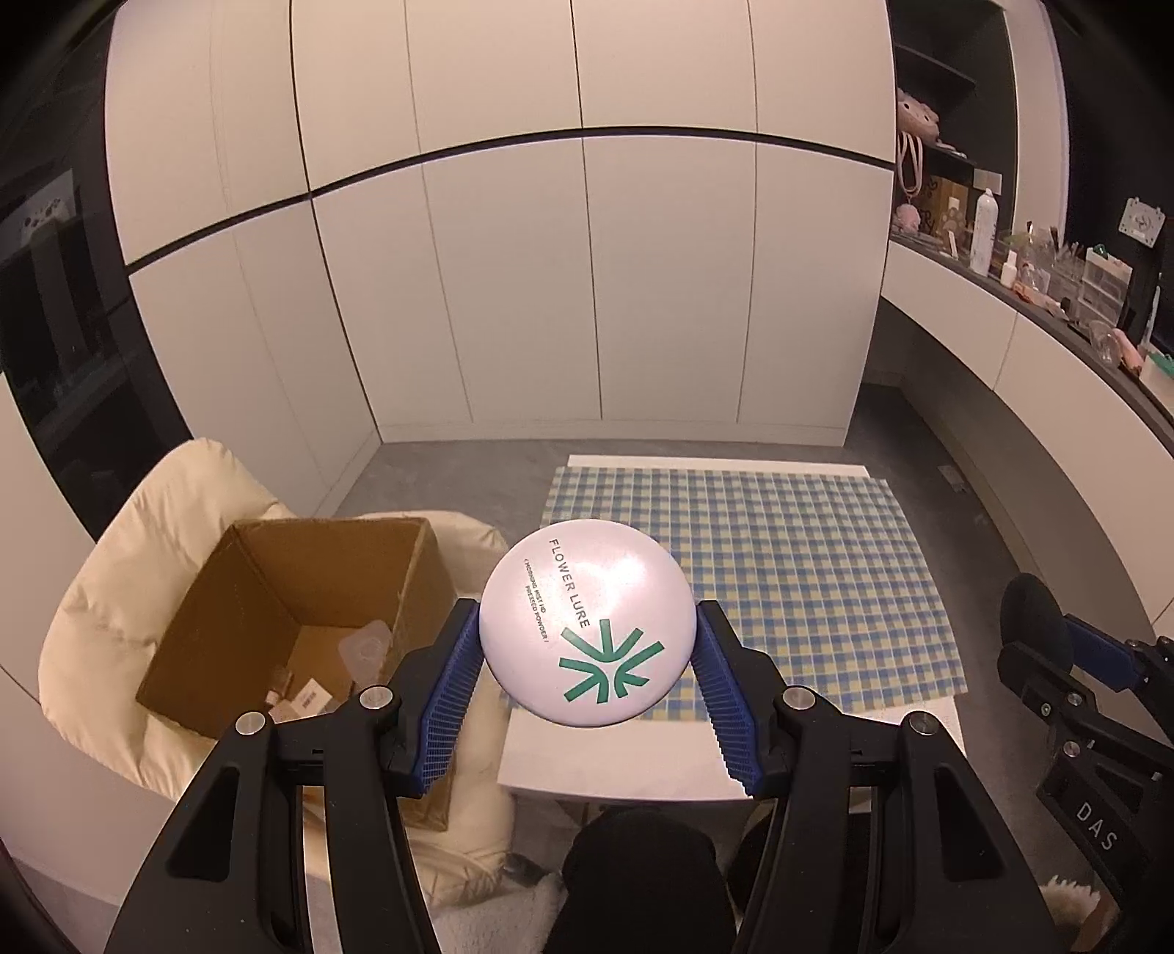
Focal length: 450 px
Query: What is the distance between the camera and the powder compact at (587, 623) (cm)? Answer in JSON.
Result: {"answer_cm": 10.2}
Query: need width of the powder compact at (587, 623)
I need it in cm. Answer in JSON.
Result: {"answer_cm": 5.3}
